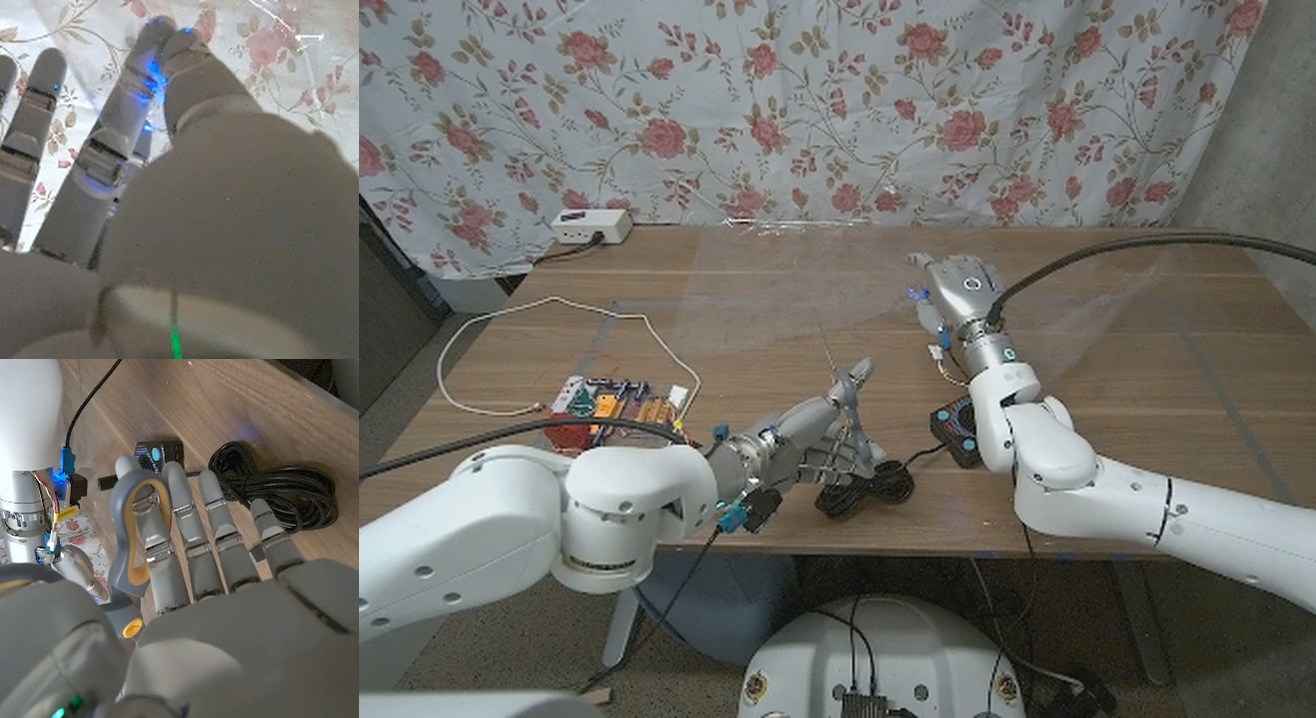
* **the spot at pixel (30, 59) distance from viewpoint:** 530 mm
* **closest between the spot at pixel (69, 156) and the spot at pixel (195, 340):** the spot at pixel (195, 340)
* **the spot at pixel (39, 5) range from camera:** 505 mm
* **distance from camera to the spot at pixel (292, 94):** 722 mm
